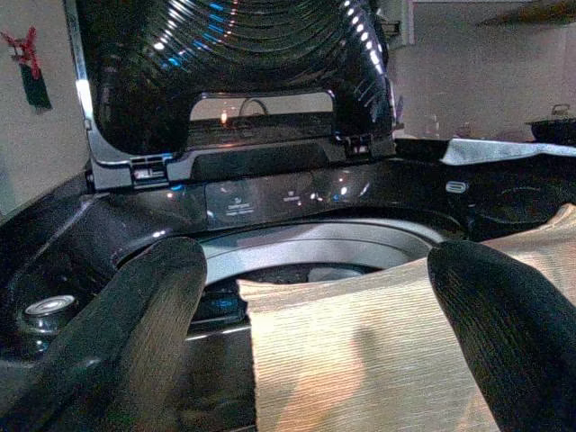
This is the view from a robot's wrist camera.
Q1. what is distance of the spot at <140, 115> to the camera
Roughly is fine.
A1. 0.45 metres

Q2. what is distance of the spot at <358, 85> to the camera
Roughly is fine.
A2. 0.53 metres

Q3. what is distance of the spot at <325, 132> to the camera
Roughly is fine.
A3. 0.56 metres

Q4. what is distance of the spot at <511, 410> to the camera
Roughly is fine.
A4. 0.07 metres

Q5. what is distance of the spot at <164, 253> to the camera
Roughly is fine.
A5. 0.09 metres

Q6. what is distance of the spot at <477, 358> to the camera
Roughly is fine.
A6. 0.08 metres

